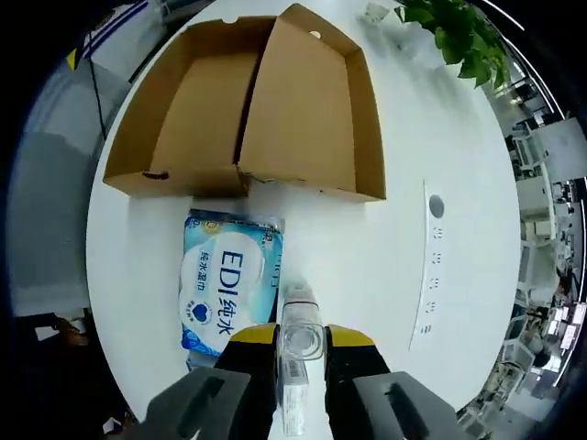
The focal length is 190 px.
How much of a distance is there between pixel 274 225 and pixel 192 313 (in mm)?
131

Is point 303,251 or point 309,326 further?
point 303,251

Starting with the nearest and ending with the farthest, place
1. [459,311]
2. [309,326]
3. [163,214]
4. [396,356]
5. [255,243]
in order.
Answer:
1. [309,326]
2. [255,243]
3. [163,214]
4. [396,356]
5. [459,311]

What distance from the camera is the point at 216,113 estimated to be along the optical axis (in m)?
0.210

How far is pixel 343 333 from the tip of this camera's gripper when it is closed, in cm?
3.6

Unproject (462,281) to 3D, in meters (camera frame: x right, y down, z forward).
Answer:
(0.318, 0.094, 0.281)

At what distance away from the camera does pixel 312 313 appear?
0.124 metres

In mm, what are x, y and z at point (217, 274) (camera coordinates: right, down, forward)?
(-71, 33, 147)

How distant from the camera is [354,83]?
230 millimetres

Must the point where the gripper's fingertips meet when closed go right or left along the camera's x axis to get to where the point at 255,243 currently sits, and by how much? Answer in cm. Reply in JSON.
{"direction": "left", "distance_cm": 5.2}

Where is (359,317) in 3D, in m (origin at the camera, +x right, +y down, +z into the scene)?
(0.075, 0.112, 0.237)

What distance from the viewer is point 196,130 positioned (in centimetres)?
20.5

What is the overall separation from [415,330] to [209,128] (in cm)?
43.8

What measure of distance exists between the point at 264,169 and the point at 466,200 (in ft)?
1.298

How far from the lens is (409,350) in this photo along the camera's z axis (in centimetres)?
25.4

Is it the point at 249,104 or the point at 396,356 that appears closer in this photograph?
the point at 249,104

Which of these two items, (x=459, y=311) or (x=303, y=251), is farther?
(x=459, y=311)

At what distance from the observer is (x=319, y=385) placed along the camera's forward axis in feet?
0.735

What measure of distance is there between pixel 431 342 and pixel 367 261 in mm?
232

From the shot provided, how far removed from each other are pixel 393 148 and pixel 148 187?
1.091ft

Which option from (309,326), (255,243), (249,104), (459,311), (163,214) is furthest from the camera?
(459,311)

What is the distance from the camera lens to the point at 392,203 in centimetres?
25.2

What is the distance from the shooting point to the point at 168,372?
183 mm

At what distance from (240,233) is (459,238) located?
37.2 cm

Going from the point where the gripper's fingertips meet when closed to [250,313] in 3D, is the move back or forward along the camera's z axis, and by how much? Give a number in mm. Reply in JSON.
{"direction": "forward", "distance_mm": 25}

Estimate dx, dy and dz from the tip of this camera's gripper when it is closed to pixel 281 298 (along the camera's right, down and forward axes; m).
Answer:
(-0.037, 0.020, 0.091)

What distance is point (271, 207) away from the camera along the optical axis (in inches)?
8.74
